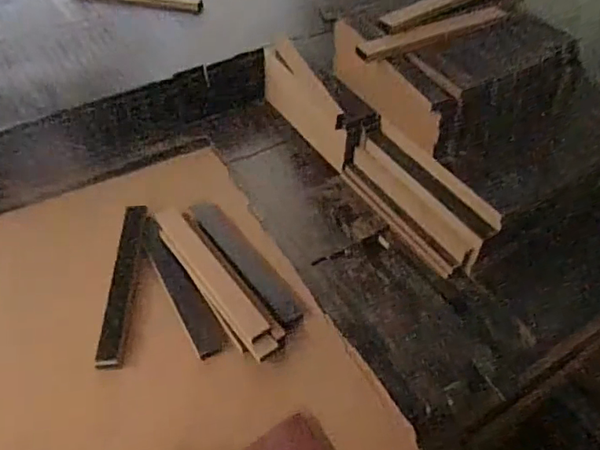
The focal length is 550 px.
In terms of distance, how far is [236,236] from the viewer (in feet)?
1.851

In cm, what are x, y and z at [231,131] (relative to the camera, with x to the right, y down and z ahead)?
(-8.5, -11.5, 68.3)

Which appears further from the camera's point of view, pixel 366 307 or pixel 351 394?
pixel 366 307

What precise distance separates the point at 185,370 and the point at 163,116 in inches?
12.51

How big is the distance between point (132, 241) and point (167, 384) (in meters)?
0.151

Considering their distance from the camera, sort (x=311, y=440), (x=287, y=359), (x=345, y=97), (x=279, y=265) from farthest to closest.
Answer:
1. (x=345, y=97)
2. (x=279, y=265)
3. (x=287, y=359)
4. (x=311, y=440)

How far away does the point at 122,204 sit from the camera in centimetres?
57.4

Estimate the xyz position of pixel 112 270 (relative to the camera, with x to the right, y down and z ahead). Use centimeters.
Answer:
(-17.8, 4.3, 52.6)

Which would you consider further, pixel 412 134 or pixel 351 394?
pixel 412 134

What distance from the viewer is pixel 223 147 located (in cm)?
67.4

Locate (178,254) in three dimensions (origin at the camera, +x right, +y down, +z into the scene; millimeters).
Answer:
(-114, 28, 521)

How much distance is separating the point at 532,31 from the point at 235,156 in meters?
0.347

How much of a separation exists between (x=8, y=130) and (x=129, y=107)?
127 mm

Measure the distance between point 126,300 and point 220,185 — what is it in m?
0.173

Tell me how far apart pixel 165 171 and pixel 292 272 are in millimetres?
192

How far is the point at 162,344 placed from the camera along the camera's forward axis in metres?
0.484

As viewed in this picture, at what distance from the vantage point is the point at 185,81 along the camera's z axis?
65.5 centimetres

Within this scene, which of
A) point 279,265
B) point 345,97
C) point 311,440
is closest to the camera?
point 311,440

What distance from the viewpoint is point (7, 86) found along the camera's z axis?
24.31 inches

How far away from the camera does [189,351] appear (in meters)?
0.478

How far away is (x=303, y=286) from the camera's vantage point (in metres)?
0.528

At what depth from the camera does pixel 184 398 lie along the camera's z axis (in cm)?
45.6

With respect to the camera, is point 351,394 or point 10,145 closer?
point 351,394
